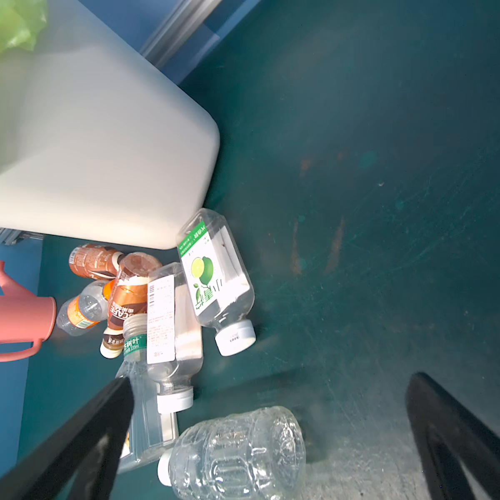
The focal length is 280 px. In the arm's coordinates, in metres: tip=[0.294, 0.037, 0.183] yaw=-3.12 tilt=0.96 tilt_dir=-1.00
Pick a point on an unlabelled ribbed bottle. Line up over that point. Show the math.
Unlabelled ribbed bottle: at (240, 450)
Spot straight below the gripper: (387, 351)
Error right in the image ≈ -0.109 m
Error up in the image ≈ -0.070 m
Image right, in the arm's axes = (cos(yaw), sin(yaw)) = (cos(-3.12), sin(-3.12)) = (-1.000, -0.022)
Image up, in the arm's axes = (-sin(yaw), cos(yaw)) = (0.022, -1.000)
Move = error right · image right + error up · image up = -0.109 · (-1.000, -0.022) + (-0.070) · (0.022, -1.000) = (0.107, 0.072) m
Goal = tip + move = (0.294, 0.037) + (0.107, 0.072) = (0.401, 0.109) m
Distance to move = √(0.107² + 0.072²) = 0.129 m
Lined up before moving (within 0.02 m)? 0.129 ≥ 0.02, so no
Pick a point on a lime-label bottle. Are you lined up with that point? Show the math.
Lime-label bottle: at (214, 277)
Spot straight below the gripper: (387, 351)
Error right in the image ≈ -0.160 m
Error up in the image ≈ 0.066 m
Image right, in the arm's axes = (cos(yaw), sin(yaw)) = (cos(-3.12), sin(-3.12)) = (-1.000, -0.022)
Image up, in the arm's axes = (-sin(yaw), cos(yaw)) = (0.022, -1.000)
Move = error right · image right + error up · image up = -0.160 · (-1.000, -0.022) + 0.066 · (0.022, -1.000) = (0.161, -0.062) m
Goal = tip + move = (0.294, 0.037) + (0.161, -0.062) = (0.455, -0.025) m
Distance to move = √(0.161² + (-0.062)²) = 0.173 m
Lined up (within 0.02 m)? 0.173 ≥ 0.02, so no
